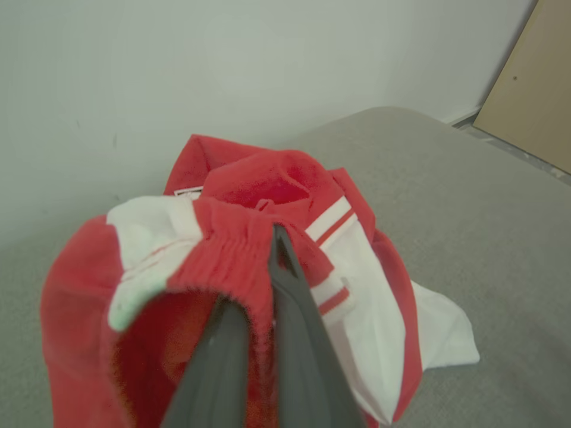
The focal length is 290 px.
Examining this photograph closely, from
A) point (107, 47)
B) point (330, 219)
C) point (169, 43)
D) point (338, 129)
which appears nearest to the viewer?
point (330, 219)

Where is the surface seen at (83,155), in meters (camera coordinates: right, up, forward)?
(-0.281, 0.082, 0.376)

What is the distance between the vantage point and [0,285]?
0.200m

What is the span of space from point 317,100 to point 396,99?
0.927 feet

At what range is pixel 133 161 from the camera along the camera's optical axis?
43.0 cm

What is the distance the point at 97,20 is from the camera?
30.8cm

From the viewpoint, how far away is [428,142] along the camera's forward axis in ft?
1.432

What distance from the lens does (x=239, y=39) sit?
42.9cm

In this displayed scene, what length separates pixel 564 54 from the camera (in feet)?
3.053

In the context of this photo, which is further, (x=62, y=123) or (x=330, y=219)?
(x=62, y=123)

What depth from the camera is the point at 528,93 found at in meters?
1.062

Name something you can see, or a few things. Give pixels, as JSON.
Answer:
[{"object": "band", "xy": [231, 255]}]

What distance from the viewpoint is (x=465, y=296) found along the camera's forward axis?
0.244m

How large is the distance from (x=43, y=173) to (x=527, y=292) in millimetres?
560

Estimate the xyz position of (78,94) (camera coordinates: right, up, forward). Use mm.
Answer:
(-256, 149, 335)

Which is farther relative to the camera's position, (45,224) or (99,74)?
(45,224)

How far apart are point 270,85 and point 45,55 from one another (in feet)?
1.072

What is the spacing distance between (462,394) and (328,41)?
552mm
